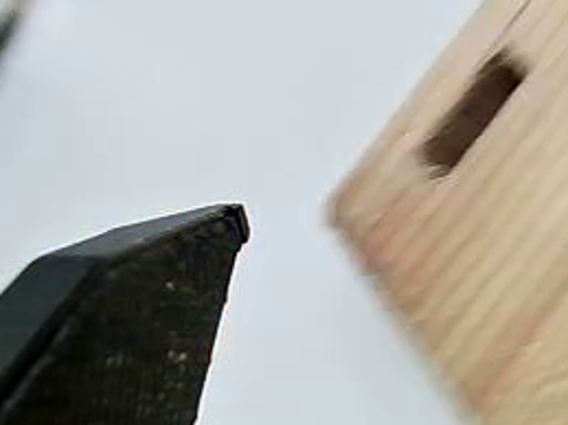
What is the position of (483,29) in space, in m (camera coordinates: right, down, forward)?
(0.053, -0.050, 0.171)

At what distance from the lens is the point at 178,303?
0.288 feet

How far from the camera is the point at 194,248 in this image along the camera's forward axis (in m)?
0.092

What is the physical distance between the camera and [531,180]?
5.76 inches

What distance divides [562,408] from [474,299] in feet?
0.107

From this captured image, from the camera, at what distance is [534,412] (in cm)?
13.0

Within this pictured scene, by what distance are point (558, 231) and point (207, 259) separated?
0.265ft

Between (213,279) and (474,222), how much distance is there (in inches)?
3.11

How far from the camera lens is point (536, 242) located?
141 millimetres

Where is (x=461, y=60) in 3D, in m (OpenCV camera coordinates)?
(0.047, -0.041, 0.173)

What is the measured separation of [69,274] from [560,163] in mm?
108

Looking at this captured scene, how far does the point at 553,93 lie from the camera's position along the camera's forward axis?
0.148 metres

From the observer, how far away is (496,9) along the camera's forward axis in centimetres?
16.9

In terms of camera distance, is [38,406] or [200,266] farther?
[200,266]

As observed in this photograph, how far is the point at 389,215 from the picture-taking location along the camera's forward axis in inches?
6.93

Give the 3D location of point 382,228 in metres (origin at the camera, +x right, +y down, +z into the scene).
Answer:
(0.026, 0.005, 0.177)

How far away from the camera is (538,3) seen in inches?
6.28
